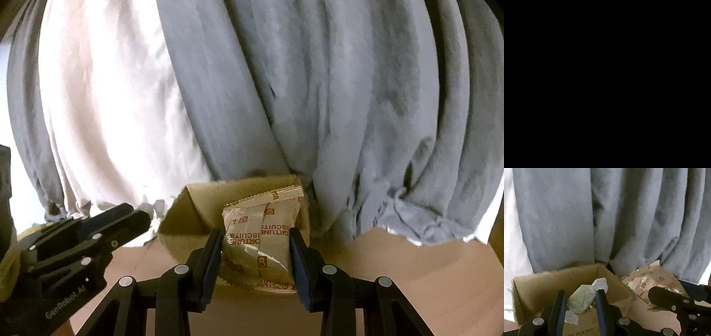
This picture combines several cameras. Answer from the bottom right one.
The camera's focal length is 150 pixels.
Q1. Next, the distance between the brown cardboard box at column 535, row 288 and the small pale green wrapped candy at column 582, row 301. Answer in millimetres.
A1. 255mm

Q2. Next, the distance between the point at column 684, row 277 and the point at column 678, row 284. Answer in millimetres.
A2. 474mm

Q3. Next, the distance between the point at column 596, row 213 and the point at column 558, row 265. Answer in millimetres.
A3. 160mm

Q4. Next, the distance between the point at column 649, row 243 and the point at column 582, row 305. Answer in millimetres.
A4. 385mm

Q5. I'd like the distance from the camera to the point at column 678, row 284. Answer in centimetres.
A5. 16.6cm

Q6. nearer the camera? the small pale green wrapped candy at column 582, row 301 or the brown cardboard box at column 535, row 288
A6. The small pale green wrapped candy

